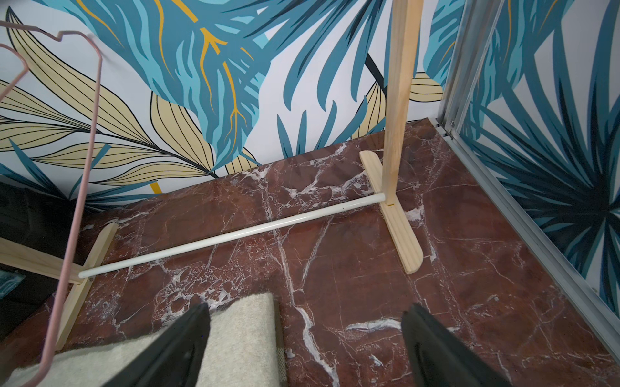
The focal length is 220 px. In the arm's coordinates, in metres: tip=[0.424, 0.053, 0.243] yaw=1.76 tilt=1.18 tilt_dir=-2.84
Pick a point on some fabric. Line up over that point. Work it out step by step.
Fabric: at (240, 360)
Where the gripper would land: (350, 362)
Offset right in the picture ≈ -0.126 m
Offset up in the picture ≈ -0.001 m
Picture right, in the arm's axes = (cos(yaw), sin(yaw)) = (cos(1.76), sin(1.76)) = (-0.188, 0.982)
Picture up, in the arm's axes = (-sin(yaw), cos(yaw)) = (-0.982, -0.188)
Move = offset right × picture right + offset up × picture up = -0.126 × (-0.188, 0.982) + (-0.001) × (-0.982, -0.188) = (0.025, -0.124) m
New position = tip + move = (0.424, 0.053) + (0.025, -0.124) = (0.449, -0.071) m
Length of the move = √(0.025² + (-0.124)²) = 0.126 m
Lined up to begin with (within 0.02 m)? 0.126 ≥ 0.02, so no
